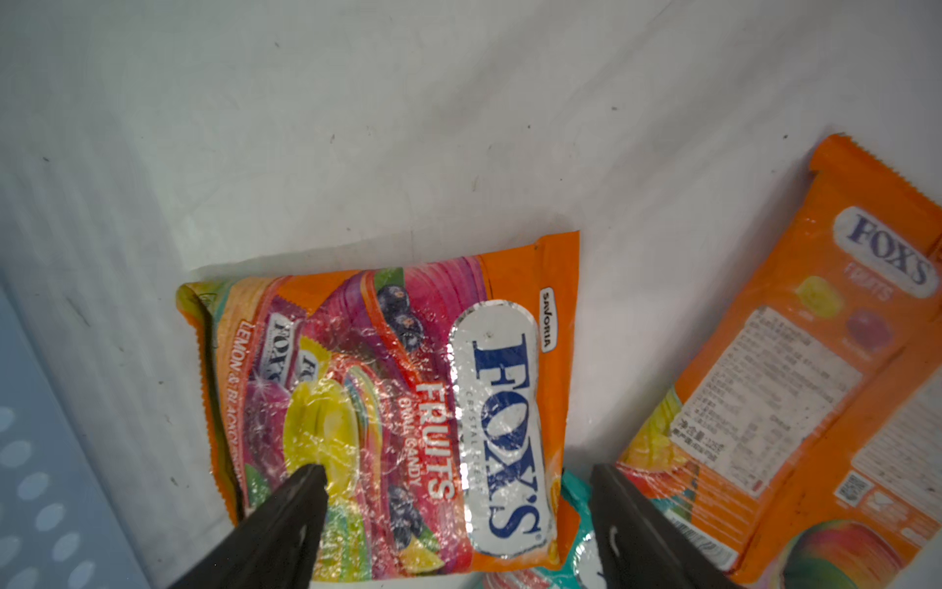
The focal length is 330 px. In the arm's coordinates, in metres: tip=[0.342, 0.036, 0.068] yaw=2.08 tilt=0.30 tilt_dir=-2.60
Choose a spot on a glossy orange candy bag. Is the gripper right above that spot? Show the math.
Glossy orange candy bag: at (394, 375)
Going straight down, the gripper lands at: (461, 420)
Offset right in the image ≈ -0.027 m
Offset up in the image ≈ 0.016 m
Image right, in the arm's axes = (cos(yaw), sin(yaw)) = (cos(2.08), sin(2.08)) = (-0.487, 0.873)
Image up, in the arm's axes = (-sin(yaw), cos(yaw)) = (-0.873, -0.487)
Move = offset right × image right + offset up × image up = -0.027 × (-0.487, 0.873) + 0.016 × (-0.873, -0.487) = (-0.001, -0.031) m
Target = tip + move = (0.342, 0.036) + (-0.001, -0.031) = (0.341, 0.005) m
Distance to move = √((-0.001)² + (-0.031)²) = 0.031 m
Lined up (within 0.02 m)? 0.031 ≥ 0.02, so no
